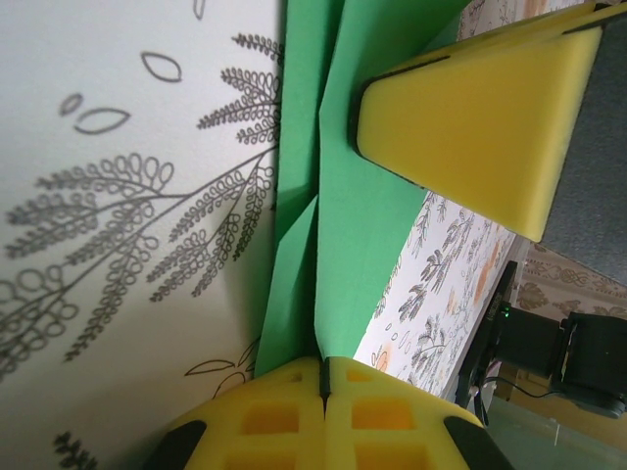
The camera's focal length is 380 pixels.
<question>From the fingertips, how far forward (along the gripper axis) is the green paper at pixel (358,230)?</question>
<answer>1.8 cm</answer>
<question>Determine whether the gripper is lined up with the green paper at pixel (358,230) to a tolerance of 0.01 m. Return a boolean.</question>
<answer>false</answer>
